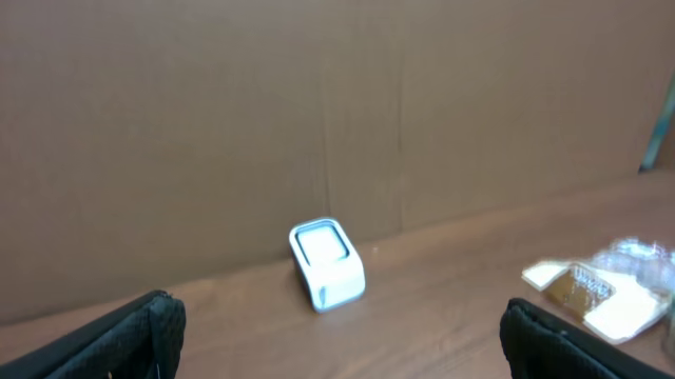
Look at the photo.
Query: Are the gripper fingertips closer than 7 in to the white barcode scanner at column 329, row 264?
Result: no
